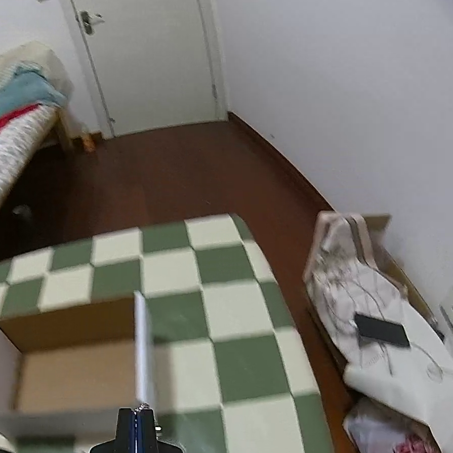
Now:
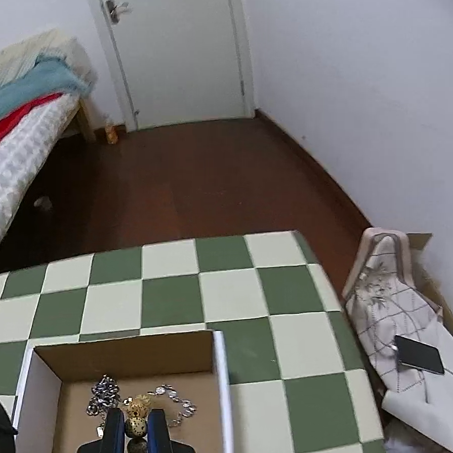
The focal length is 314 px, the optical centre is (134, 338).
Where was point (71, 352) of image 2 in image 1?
[25, 323]
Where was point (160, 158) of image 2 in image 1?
[133, 163]
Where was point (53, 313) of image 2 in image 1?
[18, 299]
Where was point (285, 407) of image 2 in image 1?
[213, 363]
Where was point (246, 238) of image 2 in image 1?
[187, 223]
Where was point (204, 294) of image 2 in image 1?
[144, 273]
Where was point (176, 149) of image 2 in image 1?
[150, 154]
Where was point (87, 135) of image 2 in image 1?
[64, 144]
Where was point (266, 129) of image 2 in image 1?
[238, 130]
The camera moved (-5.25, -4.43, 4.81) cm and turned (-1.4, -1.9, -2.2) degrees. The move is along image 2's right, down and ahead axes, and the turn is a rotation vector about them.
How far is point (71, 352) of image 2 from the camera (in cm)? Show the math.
Same point in image 1: (25, 323)
Lens distortion: too large to triangulate
Depth: about 29.2 cm
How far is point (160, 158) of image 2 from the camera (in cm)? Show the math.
Same point in image 1: (133, 163)
Lens distortion: too large to triangulate
Depth: about 149.7 cm
